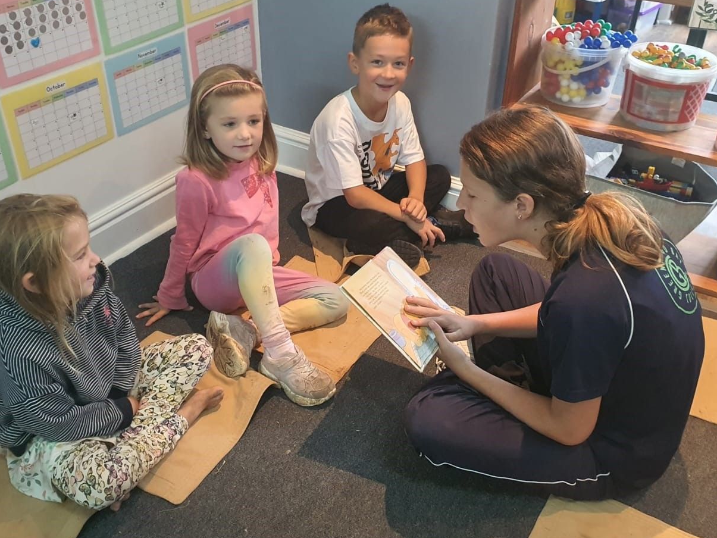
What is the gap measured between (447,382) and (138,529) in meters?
0.68

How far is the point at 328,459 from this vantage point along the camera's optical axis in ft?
4.98

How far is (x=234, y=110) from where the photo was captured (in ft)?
5.52

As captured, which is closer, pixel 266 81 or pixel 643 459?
pixel 643 459

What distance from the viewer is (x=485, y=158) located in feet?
4.06

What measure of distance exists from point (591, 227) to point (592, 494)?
0.56 m

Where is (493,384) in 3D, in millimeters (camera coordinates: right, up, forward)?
(264, -225, 1394)

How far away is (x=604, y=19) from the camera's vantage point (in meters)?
3.12

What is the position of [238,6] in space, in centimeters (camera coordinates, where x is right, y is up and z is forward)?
(-38, 84, 231)

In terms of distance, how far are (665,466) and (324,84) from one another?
62.6 inches

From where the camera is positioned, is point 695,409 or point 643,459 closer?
point 643,459

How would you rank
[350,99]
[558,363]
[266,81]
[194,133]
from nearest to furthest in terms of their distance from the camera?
[558,363], [194,133], [350,99], [266,81]

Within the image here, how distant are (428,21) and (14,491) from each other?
1604 mm

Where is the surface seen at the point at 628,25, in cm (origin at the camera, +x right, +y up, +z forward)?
(116, 105, 312)

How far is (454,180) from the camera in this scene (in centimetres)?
229

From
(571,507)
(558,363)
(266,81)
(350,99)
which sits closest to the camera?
(558,363)

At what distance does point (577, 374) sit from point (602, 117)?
110 centimetres

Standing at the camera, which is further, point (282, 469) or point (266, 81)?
point (266, 81)

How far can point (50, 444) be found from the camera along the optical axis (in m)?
1.37

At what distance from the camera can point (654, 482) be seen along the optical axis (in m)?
1.47

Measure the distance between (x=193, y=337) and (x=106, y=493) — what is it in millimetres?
428

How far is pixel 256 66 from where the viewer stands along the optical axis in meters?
2.49

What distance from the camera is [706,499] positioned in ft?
4.76
